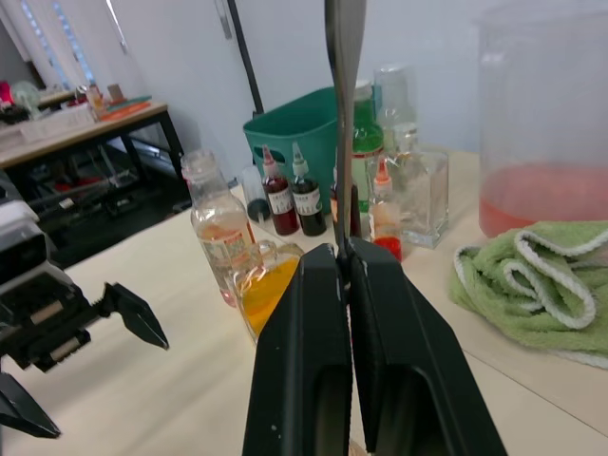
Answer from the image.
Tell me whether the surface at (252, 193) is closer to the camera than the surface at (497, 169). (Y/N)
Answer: N
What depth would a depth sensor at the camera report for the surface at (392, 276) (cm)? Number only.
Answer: 7.4
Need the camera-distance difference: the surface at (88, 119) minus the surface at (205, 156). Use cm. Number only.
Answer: 122.5
